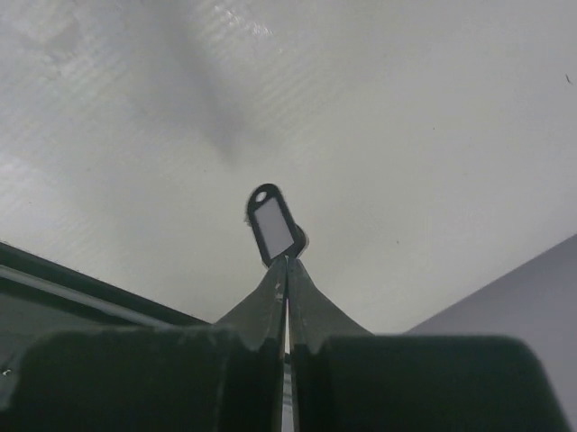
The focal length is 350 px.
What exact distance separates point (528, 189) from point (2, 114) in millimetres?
401

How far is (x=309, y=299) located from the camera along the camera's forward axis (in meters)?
0.10

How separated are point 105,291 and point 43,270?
4.4cm

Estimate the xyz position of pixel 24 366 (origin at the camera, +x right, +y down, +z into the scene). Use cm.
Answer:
(-2.4, 1.3, 3.1)

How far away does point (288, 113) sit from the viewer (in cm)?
19.8

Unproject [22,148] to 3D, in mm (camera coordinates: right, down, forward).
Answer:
(-127, -34, 166)

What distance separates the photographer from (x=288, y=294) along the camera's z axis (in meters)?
0.10

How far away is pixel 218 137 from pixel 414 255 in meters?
0.24

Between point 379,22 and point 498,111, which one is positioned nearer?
point 379,22

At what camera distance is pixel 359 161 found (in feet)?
0.79

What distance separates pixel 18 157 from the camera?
16.8 cm

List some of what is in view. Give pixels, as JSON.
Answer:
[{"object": "whitish window", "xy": [273, 223]}]

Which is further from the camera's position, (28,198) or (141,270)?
(141,270)

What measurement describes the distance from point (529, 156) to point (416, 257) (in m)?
0.14

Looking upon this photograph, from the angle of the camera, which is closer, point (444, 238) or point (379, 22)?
point (379, 22)

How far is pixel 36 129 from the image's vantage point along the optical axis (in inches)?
6.36

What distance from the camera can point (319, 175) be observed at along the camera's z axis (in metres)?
0.24

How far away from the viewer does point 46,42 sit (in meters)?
0.14
